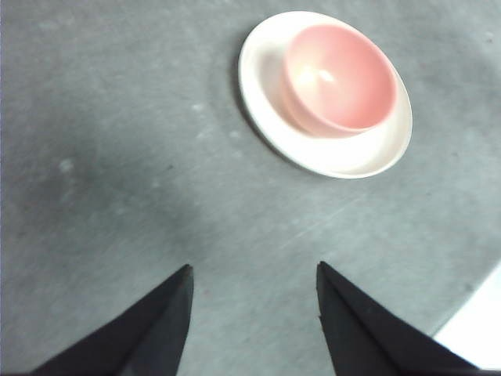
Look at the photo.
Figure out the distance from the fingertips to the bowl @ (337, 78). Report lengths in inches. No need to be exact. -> 13 inches
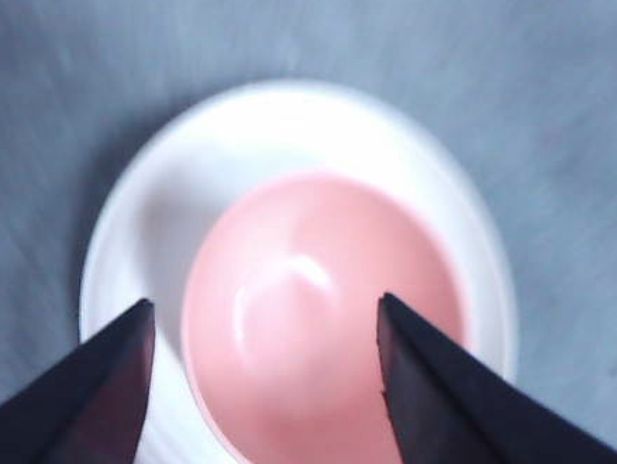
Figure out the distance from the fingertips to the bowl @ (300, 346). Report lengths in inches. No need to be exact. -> 7 inches
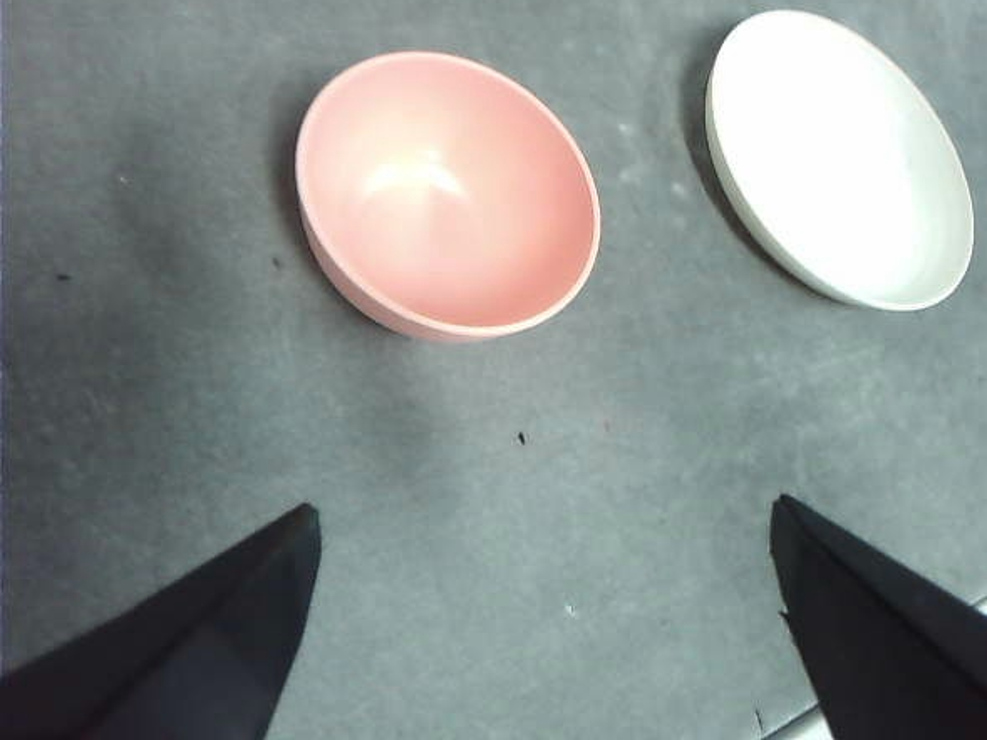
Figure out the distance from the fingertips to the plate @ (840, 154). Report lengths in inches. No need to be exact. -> 17 inches
